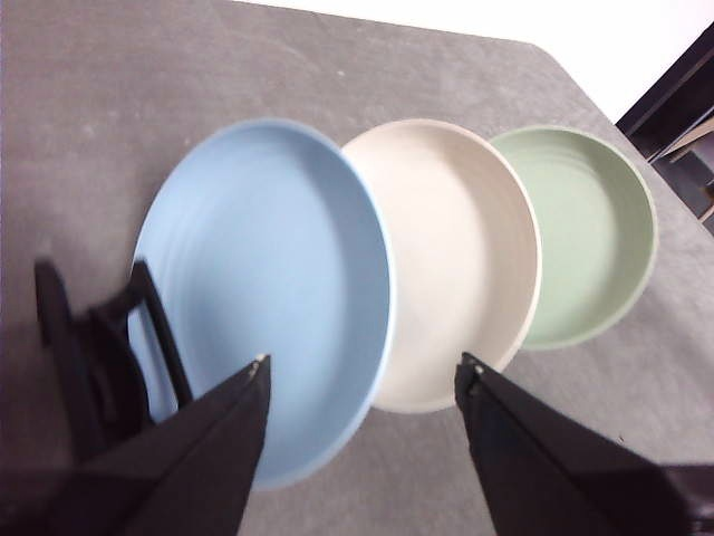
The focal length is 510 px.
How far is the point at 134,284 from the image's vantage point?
32.3 centimetres

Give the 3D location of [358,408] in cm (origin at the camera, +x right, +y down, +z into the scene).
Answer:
(-0.3, 6.7, 24.4)

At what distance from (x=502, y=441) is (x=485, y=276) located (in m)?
0.249

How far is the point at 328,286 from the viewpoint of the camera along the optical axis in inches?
11.19

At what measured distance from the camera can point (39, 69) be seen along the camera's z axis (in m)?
0.454

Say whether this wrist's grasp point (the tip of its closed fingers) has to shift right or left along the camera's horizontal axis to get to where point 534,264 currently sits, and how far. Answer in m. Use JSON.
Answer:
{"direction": "right", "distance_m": 0.102}

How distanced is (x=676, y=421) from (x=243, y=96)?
57.8 cm

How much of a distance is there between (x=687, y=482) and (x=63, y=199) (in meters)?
0.437

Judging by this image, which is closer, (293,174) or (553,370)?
(293,174)

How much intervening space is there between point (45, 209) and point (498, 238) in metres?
0.332

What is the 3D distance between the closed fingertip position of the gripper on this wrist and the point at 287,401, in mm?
157

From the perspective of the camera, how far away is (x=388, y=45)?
74.9 centimetres

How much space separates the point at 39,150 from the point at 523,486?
1.472ft

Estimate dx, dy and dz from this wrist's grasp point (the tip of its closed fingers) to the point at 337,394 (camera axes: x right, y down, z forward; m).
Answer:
(-0.014, 0.038, 0.127)

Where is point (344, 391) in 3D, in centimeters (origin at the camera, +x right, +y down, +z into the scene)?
(-1.1, 6.2, 25.8)

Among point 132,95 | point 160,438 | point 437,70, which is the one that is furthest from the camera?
point 437,70

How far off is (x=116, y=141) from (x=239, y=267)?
0.219m

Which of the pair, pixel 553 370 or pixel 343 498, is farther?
pixel 553 370

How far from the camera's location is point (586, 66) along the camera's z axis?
114.9 centimetres

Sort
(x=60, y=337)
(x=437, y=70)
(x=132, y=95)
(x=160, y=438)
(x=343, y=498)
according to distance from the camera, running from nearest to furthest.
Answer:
(x=160, y=438) < (x=60, y=337) < (x=343, y=498) < (x=132, y=95) < (x=437, y=70)

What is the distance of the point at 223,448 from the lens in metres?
0.097

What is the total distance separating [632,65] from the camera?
4.040 ft

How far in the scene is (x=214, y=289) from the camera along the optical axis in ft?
1.052

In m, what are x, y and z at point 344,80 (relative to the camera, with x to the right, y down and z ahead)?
(-0.027, -0.239, 0.645)

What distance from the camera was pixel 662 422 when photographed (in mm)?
530

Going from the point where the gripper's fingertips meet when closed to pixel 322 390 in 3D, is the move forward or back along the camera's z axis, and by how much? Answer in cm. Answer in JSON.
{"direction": "forward", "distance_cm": 13.5}

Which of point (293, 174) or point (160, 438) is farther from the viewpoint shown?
point (293, 174)
